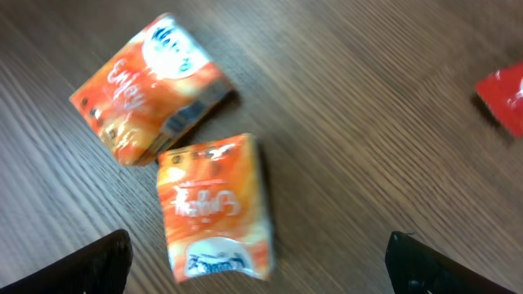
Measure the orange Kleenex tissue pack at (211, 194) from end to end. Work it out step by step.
Real size ≈ 6.0 cm
Opposite edges: (203, 143), (224, 271)
Size in pixels = √((224 - 203)² + (271 - 143)²) = 130 px
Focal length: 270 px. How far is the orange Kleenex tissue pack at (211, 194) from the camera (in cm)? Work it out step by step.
Distance from the camera = focal length · real size / size in pixels = 270 · 6.0 / 130 = 12.5 cm
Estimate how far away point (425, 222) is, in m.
0.144
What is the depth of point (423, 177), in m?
0.144
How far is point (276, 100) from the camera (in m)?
0.157
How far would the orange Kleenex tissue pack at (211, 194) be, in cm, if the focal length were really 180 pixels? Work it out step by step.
Distance from the camera = focal length · real size / size in pixels = 180 · 6.0 / 130 = 8.3 cm
